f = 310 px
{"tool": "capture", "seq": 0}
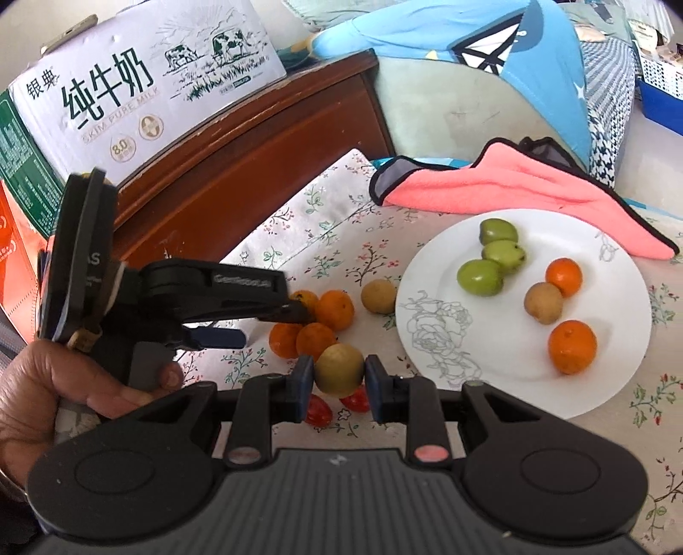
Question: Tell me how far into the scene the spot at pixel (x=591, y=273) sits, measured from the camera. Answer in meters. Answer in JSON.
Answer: {"result_m": 0.19}

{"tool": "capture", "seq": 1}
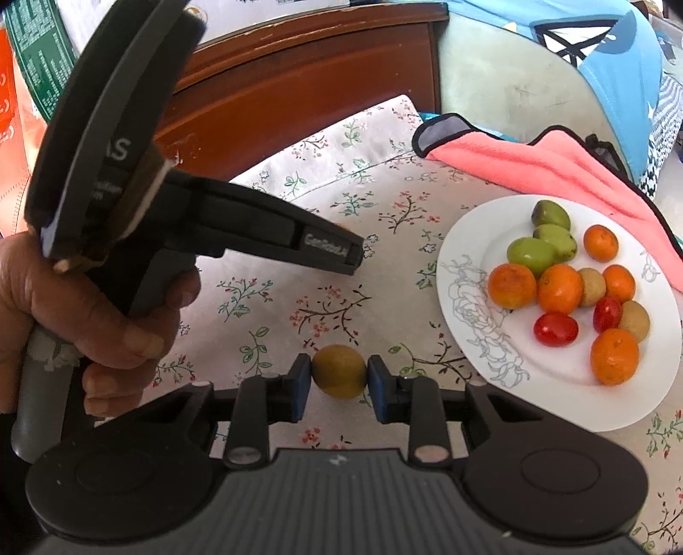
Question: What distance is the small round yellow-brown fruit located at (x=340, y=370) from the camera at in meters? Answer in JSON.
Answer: {"result_m": 0.13}

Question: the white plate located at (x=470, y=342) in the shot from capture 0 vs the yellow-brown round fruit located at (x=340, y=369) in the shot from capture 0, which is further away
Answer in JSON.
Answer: {"result": "white plate"}

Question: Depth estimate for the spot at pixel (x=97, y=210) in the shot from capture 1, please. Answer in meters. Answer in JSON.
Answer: {"result_m": 0.06}

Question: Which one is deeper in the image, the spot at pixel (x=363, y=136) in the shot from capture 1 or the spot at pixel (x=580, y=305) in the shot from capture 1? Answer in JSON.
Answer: {"result": "spot at pixel (x=363, y=136) in the shot from capture 1"}

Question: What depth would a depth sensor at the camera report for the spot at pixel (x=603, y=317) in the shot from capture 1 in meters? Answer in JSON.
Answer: {"result_m": 0.15}

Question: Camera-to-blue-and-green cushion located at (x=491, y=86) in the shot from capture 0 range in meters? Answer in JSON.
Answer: {"result_m": 0.29}

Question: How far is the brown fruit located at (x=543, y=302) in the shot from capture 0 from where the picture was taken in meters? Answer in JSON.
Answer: {"result_m": 0.18}

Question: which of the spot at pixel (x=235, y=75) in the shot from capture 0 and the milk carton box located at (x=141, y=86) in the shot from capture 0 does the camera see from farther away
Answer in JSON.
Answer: {"result": "spot at pixel (x=235, y=75) in the shot from capture 0"}

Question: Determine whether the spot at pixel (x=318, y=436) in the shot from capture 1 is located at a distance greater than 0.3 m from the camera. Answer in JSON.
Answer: {"result": false}

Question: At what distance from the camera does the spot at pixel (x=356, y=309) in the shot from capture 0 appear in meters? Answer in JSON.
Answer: {"result_m": 0.27}

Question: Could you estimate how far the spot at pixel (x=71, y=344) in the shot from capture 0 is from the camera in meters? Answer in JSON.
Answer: {"result_m": 0.11}

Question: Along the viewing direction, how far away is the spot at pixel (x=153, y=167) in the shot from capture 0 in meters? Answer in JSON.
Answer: {"result_m": 0.27}

